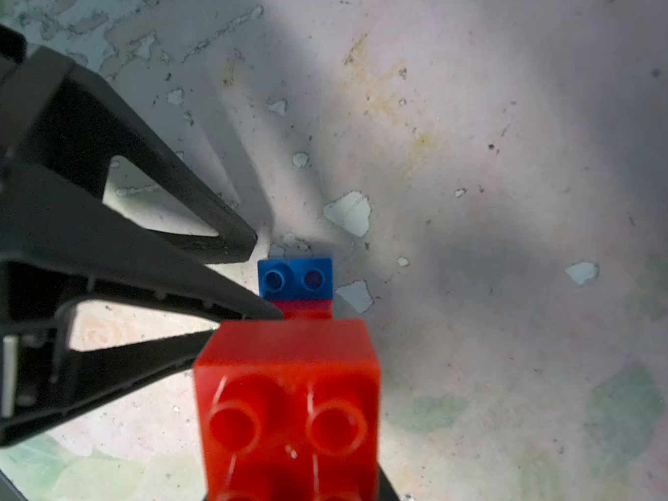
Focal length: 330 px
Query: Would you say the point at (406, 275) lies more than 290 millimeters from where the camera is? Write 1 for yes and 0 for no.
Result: 0
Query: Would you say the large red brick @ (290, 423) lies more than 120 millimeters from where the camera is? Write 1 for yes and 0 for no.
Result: 0
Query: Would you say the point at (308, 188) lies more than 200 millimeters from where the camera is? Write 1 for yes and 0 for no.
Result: 0
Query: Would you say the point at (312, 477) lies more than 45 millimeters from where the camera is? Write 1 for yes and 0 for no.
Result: 1
